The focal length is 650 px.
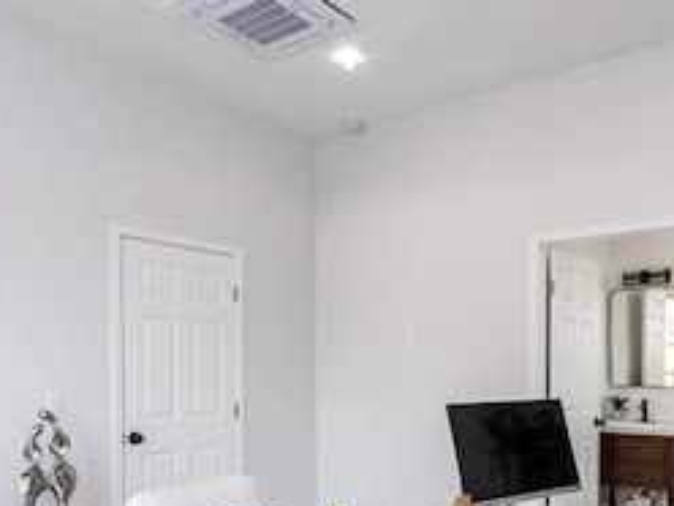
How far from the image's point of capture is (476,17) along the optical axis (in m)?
3.18

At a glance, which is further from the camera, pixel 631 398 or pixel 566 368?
pixel 631 398

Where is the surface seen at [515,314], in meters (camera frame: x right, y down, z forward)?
(1.06, 0.38, 3.71)

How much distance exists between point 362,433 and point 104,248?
199 centimetres

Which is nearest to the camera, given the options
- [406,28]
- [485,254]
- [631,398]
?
[406,28]

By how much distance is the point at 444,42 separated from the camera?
11.2ft

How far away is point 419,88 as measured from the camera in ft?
13.0

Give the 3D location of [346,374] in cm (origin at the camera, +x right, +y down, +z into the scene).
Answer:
(10, 87, 448)

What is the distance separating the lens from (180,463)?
375cm

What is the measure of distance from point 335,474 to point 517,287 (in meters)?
1.86

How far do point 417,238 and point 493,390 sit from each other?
1104mm

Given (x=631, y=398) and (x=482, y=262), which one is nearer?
(x=482, y=262)

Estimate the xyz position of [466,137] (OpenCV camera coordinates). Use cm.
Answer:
(82, -66, 408)

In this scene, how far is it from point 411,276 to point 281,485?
1.65 meters

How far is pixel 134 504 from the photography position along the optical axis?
214 centimetres

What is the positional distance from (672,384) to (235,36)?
151 inches

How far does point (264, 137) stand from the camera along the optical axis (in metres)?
4.53

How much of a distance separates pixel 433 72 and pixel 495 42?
17.4 inches

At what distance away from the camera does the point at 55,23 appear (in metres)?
3.45

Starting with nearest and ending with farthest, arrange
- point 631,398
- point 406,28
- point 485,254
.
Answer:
1. point 406,28
2. point 485,254
3. point 631,398

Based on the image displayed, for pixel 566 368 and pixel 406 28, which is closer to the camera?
pixel 406 28

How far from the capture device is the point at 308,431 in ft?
14.8

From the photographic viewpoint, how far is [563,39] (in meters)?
3.35
